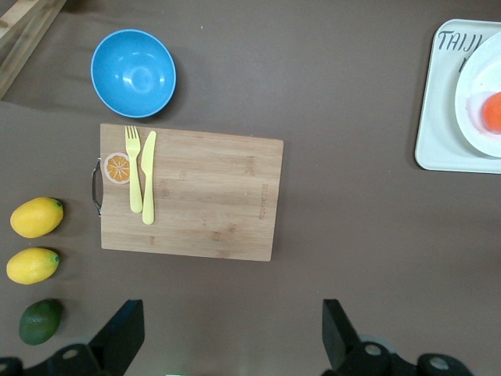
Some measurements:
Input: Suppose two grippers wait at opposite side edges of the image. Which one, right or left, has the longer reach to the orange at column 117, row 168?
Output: Right.
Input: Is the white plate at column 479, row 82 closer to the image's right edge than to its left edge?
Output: Yes.
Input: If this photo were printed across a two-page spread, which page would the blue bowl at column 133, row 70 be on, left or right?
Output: Left.
